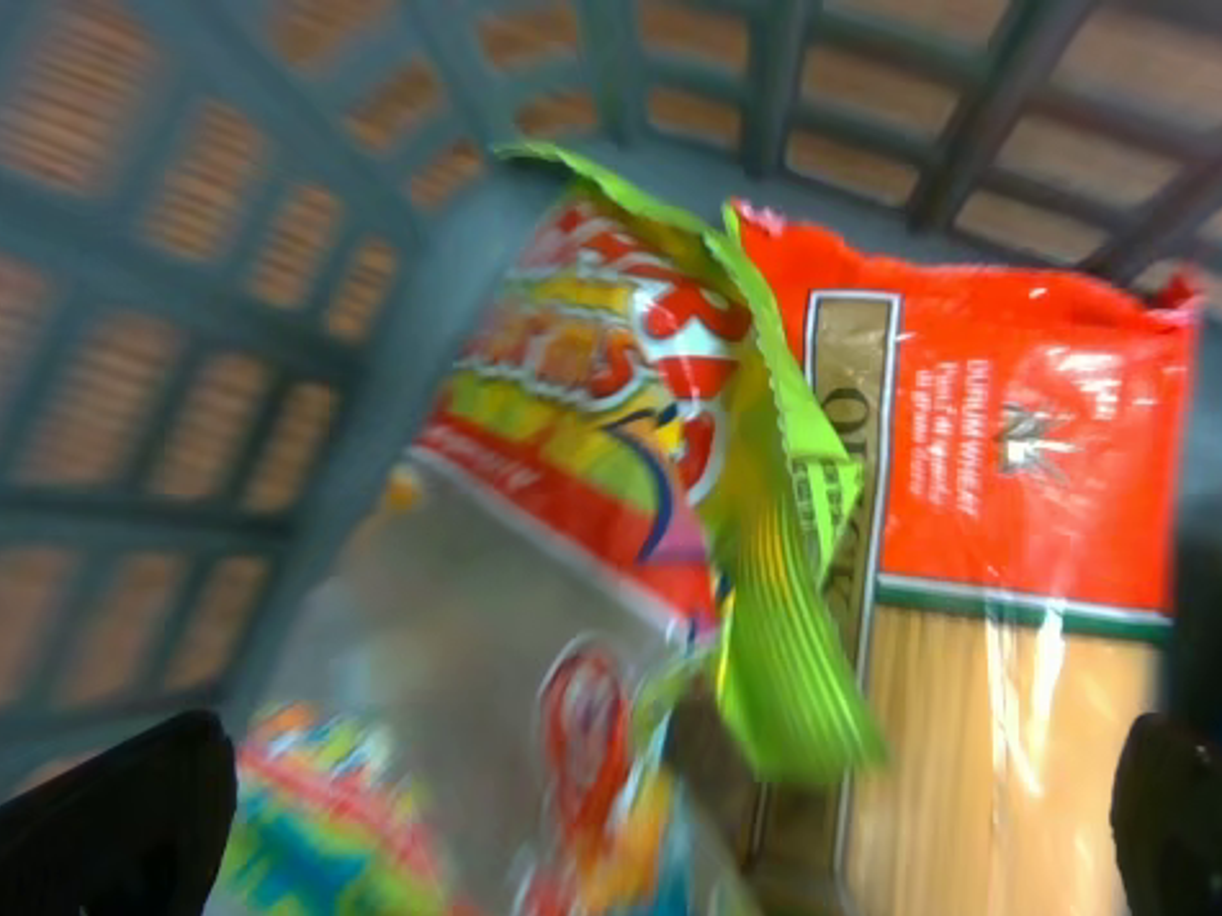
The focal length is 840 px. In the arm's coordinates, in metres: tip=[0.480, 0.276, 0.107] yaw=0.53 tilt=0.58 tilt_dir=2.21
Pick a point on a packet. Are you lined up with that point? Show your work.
Packet: pixel (999, 374)
Where the gripper would land: (675, 699)
Gap right in the image ≈ 0.056 m
Gap up in the image ≈ 0.055 m
Image right, in the arm's axes = (cos(yaw), sin(yaw)) = (cos(0.53), sin(0.53)) = (0.863, 0.506)
Image up, in the arm's axes = (-sin(yaw), cos(yaw)) = (-0.506, 0.863)
Move = gap right × image right + gap up × image up = 0.056 × (0.863, 0.506) + 0.055 × (-0.506, 0.863) = (0.020, 0.076) m
Target = tip + move = (0.480, 0.276) + (0.020, 0.076) = (0.500, 0.352) m
Distance to move = √(0.020² + 0.076²) = 0.079 m
Lined up (within 0.02 m)? 0.079 ≥ 0.02, so no
